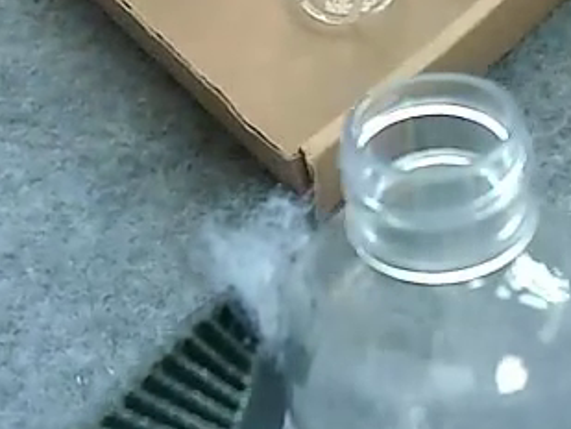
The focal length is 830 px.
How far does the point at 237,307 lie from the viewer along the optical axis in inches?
4.79

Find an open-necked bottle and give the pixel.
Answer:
(433, 174)

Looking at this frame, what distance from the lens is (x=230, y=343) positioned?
0.115 meters

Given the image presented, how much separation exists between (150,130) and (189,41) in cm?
3.3

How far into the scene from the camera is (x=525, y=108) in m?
0.247

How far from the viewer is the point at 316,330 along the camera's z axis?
114 mm

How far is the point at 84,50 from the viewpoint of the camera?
27.7 cm

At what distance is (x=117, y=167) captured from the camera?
258 millimetres

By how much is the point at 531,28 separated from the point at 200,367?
184mm

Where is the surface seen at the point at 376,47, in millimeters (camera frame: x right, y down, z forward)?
(29, -53, 261)

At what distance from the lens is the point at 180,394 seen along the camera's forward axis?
105 mm

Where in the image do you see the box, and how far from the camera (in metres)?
(485, 41), 0.230 metres

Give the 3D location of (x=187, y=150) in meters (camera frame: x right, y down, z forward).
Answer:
(-0.030, -0.020, 0.257)

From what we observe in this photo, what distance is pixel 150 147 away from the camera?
259 millimetres

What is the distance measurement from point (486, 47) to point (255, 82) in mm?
73

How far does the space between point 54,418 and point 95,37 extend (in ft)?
0.399
